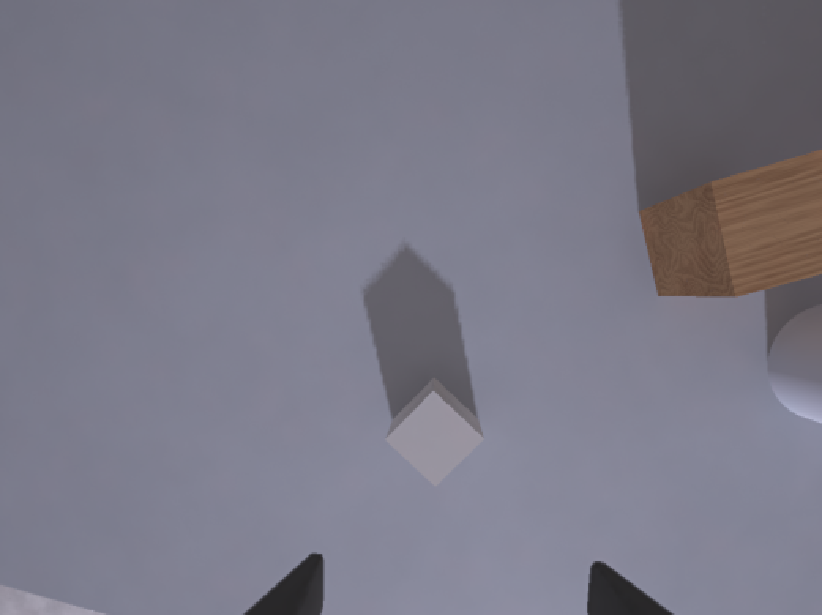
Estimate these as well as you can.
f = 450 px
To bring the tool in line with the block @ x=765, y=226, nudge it right.
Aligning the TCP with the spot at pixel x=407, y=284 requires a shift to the left.
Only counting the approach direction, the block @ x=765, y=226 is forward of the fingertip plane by 8.4 cm.
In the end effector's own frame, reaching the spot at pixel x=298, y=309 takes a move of 8.1 cm left, 6.0 cm up and 15.6 cm forward.
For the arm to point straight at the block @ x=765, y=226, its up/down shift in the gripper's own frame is 9.8 cm up.
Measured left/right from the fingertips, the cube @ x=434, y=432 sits 0.3 cm left.
